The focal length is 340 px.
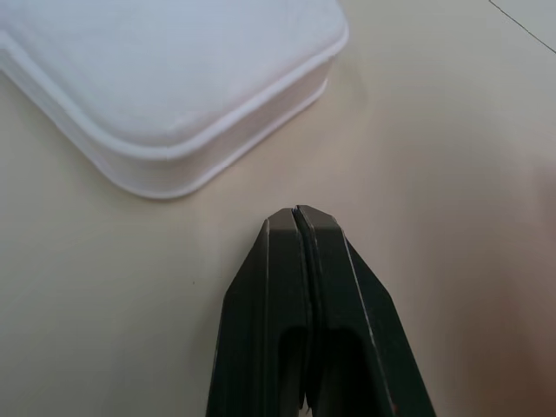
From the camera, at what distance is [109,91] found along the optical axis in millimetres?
75

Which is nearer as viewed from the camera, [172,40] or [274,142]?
[172,40]

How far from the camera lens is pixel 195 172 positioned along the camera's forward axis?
9.1cm

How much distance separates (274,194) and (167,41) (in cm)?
5.0

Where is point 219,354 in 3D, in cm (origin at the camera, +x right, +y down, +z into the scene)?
(-0.9, 2.4, 5.6)

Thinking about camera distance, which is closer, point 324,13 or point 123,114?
point 123,114

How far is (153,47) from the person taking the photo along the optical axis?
0.266 feet

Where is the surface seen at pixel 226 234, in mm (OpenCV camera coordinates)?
(-13, 8, 96)

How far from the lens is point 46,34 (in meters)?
0.077

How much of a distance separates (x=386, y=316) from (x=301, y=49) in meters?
0.072

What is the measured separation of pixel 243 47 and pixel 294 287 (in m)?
0.063

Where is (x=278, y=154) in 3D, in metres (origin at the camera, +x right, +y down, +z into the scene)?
(0.002, -0.018, 0.112)

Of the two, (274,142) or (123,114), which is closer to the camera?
(123,114)

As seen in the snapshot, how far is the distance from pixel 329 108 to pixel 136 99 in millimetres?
72

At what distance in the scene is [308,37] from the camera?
95mm

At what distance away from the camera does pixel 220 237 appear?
0.096 metres

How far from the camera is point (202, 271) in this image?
0.298 feet

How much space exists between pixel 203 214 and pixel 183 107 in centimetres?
3.2

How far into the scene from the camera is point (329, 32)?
0.323ft

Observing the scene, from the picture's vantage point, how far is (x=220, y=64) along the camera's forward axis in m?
0.084
